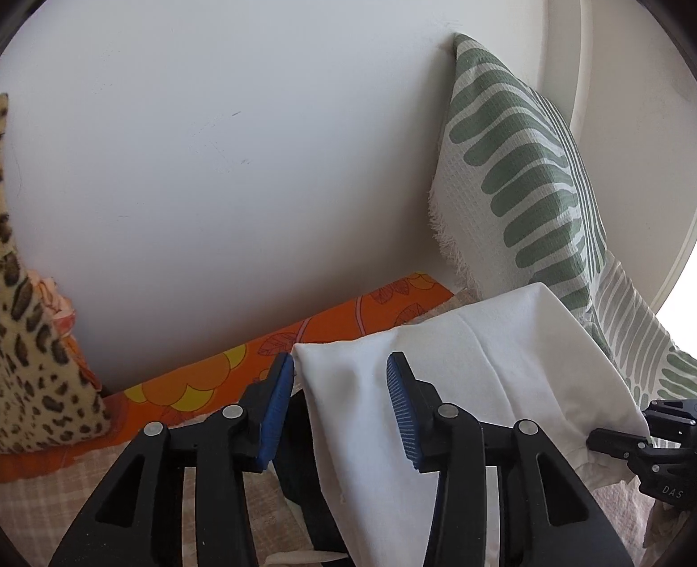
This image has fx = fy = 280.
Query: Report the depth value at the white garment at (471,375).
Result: 140 millimeters
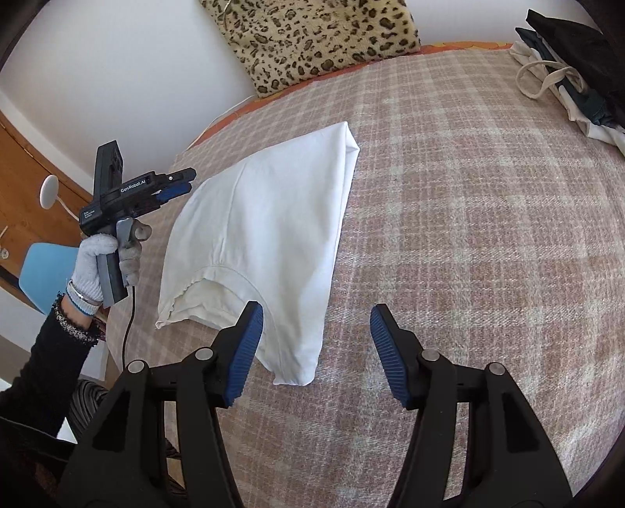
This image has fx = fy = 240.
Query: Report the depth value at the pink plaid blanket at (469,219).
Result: 142 millimeters
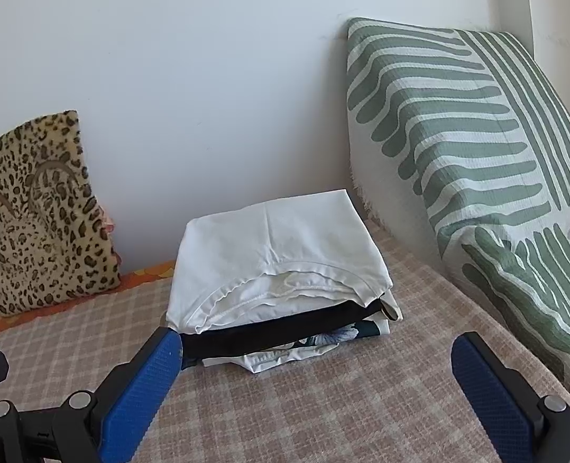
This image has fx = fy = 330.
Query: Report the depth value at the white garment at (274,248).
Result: 375 millimeters
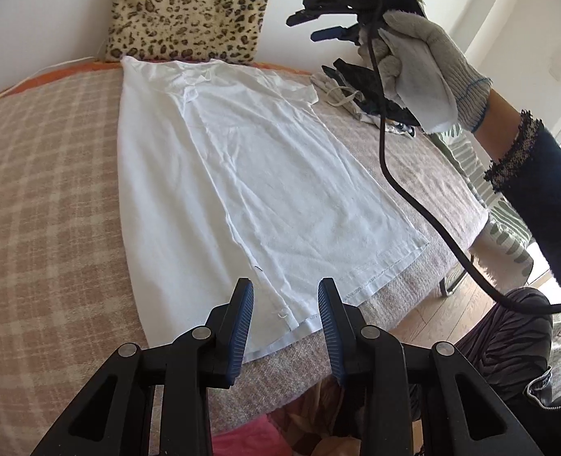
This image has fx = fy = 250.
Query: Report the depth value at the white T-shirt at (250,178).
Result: 264 millimeters
